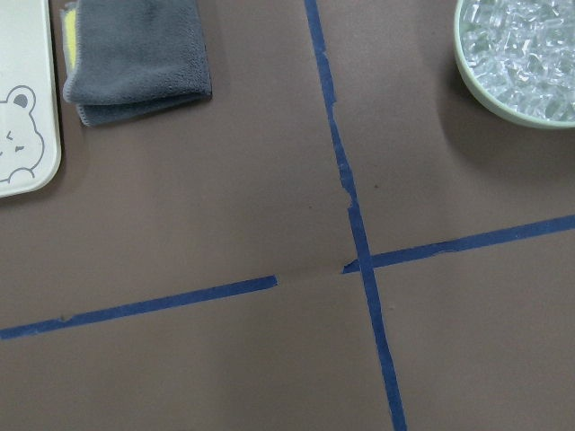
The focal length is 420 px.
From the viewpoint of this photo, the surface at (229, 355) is 34 cm away.
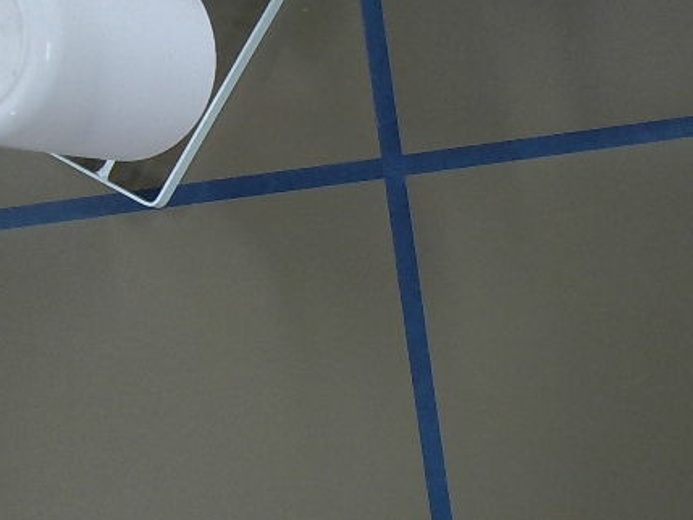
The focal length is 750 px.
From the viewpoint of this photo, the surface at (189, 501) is 36 cm away.
